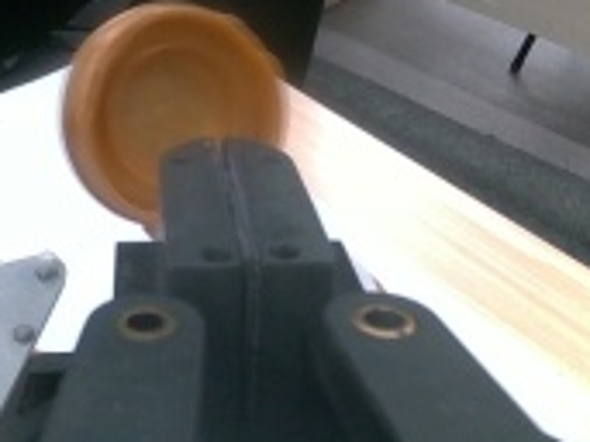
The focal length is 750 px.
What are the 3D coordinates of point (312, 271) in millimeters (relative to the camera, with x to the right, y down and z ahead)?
(1, 5, 84)

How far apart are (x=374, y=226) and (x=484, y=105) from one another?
136.5 cm

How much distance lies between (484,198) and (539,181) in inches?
5.32

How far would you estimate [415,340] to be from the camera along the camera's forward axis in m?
0.072

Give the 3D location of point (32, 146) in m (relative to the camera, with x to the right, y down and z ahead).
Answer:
(-0.179, -0.050, 0.492)

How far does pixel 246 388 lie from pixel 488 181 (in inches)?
63.00

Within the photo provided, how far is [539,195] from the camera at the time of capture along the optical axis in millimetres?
1621

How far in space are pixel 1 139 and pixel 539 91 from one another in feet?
5.157

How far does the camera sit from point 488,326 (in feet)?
1.415

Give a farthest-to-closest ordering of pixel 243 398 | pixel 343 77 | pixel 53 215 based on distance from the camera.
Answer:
pixel 343 77 > pixel 53 215 > pixel 243 398

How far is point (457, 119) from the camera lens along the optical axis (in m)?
1.770

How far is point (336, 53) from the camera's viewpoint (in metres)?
1.908

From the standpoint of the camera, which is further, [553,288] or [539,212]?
[539,212]

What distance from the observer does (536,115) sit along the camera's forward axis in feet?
5.820

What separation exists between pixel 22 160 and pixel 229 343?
1.433ft

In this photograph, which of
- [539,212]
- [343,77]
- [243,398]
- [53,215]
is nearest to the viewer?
[243,398]

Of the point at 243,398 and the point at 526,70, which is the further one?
the point at 526,70

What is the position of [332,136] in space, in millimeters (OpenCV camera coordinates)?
(26, -63, 569)

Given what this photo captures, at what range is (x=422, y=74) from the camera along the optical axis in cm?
186.5

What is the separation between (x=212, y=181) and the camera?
104 mm

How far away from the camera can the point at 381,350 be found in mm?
70

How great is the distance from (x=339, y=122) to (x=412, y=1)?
164.8 cm

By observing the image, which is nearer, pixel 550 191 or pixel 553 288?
pixel 553 288
